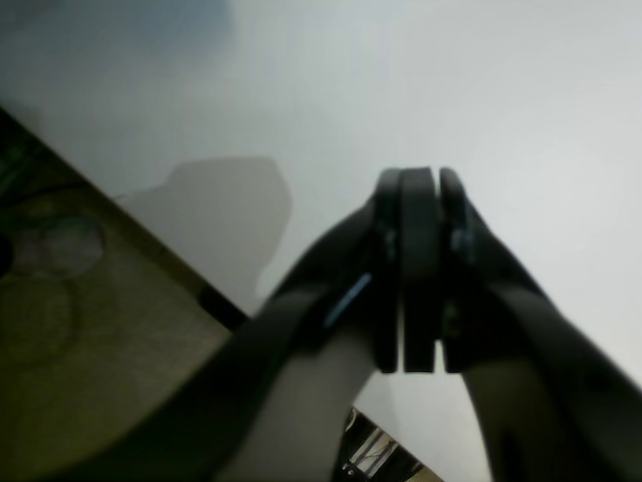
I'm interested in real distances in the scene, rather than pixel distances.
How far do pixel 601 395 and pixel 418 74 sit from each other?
0.168m

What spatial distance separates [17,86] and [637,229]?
264 mm

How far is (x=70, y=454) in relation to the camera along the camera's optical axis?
3.104 feet

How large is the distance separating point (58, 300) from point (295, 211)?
842 mm

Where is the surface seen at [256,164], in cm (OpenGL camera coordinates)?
(-2.5, 3.1, -20.2)

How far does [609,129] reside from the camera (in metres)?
0.194

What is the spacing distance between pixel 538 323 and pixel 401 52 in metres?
0.158

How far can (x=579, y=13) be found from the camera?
0.190 meters

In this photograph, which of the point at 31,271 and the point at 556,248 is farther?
the point at 31,271

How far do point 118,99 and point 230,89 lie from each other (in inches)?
1.66

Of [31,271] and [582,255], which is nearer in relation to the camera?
[582,255]

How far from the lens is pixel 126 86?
7.89 inches

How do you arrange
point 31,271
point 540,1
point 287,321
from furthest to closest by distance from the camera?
1. point 31,271
2. point 540,1
3. point 287,321

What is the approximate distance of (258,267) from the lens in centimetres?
20.5

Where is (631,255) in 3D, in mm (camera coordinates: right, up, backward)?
(144, -7, -199)

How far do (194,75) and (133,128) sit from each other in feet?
0.103

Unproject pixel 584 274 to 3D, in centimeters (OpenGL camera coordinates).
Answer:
(12.1, -1.6, -20.1)

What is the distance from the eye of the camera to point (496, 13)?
0.632 feet

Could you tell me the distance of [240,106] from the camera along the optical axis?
0.200m

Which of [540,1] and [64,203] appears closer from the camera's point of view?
[540,1]

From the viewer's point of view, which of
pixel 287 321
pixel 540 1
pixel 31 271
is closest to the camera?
pixel 287 321

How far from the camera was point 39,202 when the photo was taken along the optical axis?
2.719 feet

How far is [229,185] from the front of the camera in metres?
0.203
